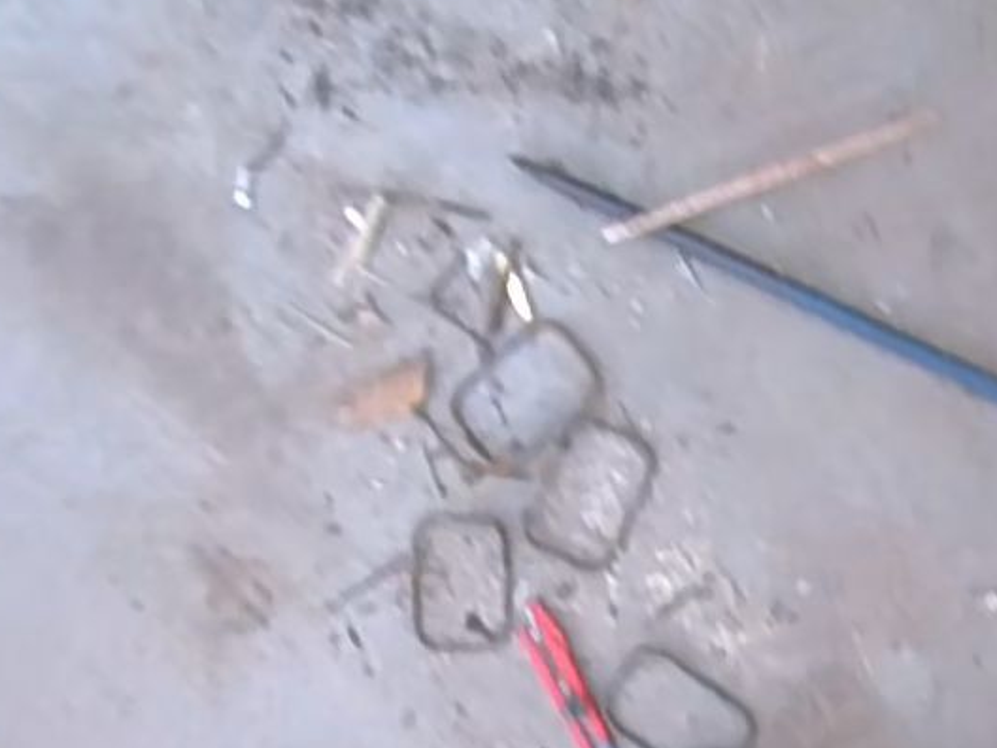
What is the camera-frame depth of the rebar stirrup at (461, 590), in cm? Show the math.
Edge pixels: (461, 513), (461, 652)
Real size across the line of sight ≈ 12.0 cm
Size in the image = 652 - 513 = 139 px
Focal length ≈ 1290 px
Depth = focal length × real size / size in the image = 1290 × 12.0 / 139 = 111.4 cm
